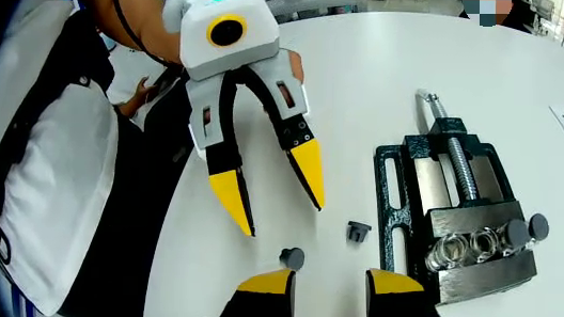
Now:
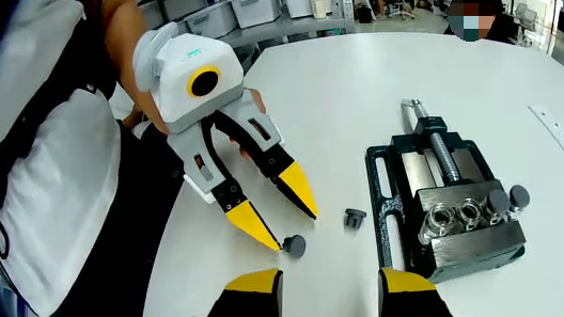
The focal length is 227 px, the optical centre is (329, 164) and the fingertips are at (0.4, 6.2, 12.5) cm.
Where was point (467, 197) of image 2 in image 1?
[483, 224]
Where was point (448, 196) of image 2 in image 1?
[462, 220]
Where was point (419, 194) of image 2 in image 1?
[431, 215]
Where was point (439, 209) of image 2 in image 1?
[452, 238]
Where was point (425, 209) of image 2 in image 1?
[436, 235]
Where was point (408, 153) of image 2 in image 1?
[422, 158]
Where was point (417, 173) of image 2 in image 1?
[430, 184]
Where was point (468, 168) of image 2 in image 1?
[486, 180]
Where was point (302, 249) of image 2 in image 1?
[301, 263]
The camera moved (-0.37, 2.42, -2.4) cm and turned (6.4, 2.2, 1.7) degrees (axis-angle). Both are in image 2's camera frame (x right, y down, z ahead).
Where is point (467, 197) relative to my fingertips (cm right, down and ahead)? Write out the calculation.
In image 1: (483, 224)
Lens distortion: too large to triangulate
Estimated depth ≈ 14.4 cm
Right of the camera ≈ 10.2 cm
Down from the camera ≈ 2.5 cm
From the fingertips = (right, down, depth) - fingertips = (10.2, 2.5, 14.4) - (0.4, 6.2, 12.5) = (9.8, -3.7, 1.9) cm
Is that point where the fingertips would close? no
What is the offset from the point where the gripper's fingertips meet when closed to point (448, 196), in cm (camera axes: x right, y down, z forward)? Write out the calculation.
In image 1: (462, 220)
Lens distortion: too large to triangulate
Estimated depth ≈ 14.8 cm
Right of the camera ≈ 8.7 cm
Down from the camera ≈ 2.4 cm
From the fingertips = (right, down, depth) - fingertips = (8.7, 2.4, 14.8) - (0.4, 6.2, 12.5) = (8.3, -3.8, 2.3) cm
Is that point where the fingertips would close? no
